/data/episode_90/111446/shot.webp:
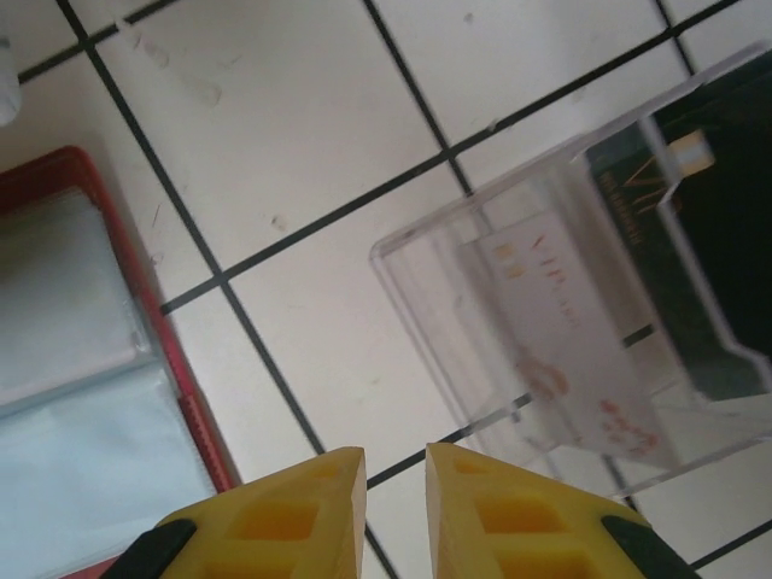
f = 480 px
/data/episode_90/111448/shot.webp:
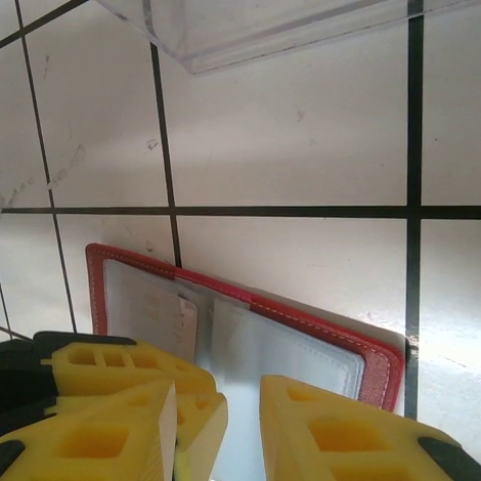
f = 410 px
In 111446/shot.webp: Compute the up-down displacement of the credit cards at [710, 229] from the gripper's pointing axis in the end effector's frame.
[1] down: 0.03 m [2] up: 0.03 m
2

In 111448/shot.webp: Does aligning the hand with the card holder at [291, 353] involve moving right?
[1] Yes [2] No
1

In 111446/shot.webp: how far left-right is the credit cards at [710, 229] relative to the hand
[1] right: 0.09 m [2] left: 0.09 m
1

